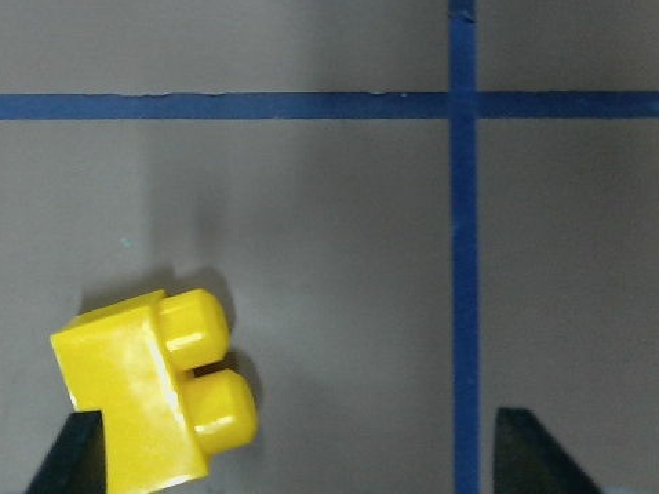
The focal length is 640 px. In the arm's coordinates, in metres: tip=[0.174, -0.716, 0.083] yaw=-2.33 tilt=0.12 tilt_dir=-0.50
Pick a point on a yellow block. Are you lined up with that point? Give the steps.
Yellow block: at (131, 353)
Going straight down, the gripper lands at: (294, 338)
Offset right in the picture ≈ -0.056 m
Offset up in the picture ≈ 0.002 m
Picture right, in the arm's axes = (cos(yaw), sin(yaw)) = (cos(-2.33), sin(-2.33)) = (-0.688, -0.725)
Picture up, in the arm's axes = (-sin(yaw), cos(yaw)) = (0.725, -0.688)
Move = offset right × picture right + offset up × picture up = -0.056 × (-0.688, -0.725) + 0.002 × (0.725, -0.688) = (0.040, 0.039) m
Target = tip + move = (0.174, -0.716) + (0.040, 0.039) = (0.214, -0.677) m
Length of the move = √(0.040² + 0.039²) = 0.056 m
Lined up (within 0.02 m)? 0.056 ≥ 0.02, so no
